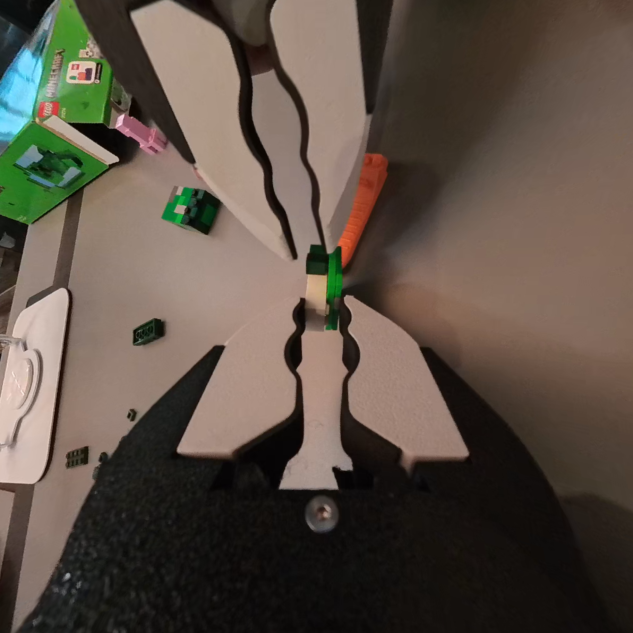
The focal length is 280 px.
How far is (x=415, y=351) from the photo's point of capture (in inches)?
3.64

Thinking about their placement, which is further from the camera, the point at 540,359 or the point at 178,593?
the point at 540,359

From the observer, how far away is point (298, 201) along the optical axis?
20.2 cm

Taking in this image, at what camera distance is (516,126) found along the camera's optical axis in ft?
0.46

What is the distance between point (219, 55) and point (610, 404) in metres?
0.18

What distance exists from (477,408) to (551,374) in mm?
69

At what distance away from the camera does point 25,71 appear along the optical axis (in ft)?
1.21

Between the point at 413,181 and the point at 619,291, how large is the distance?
10.6 cm

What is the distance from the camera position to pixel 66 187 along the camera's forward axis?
397 mm

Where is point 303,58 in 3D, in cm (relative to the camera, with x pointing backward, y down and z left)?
(-9.0, -8.2, 0.4)

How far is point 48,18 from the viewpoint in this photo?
1.214 ft

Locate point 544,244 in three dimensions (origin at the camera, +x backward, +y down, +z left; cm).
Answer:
(-12.5, -3.2, -10.2)

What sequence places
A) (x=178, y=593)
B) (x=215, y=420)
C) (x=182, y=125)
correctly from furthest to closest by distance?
(x=182, y=125), (x=215, y=420), (x=178, y=593)

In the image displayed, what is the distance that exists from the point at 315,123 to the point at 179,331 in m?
0.20

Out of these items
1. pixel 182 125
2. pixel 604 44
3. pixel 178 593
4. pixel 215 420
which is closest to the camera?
pixel 178 593

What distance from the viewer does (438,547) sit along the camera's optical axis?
0.148ft

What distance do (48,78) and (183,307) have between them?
322 mm

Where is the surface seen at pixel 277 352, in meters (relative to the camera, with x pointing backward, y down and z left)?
(-0.092, 0.012, 0.013)

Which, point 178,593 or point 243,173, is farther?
point 243,173

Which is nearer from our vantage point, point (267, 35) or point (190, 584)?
point (190, 584)

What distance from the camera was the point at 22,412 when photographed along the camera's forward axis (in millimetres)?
334

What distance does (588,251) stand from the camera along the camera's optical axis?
4.59 inches

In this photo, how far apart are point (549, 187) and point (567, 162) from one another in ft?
0.04
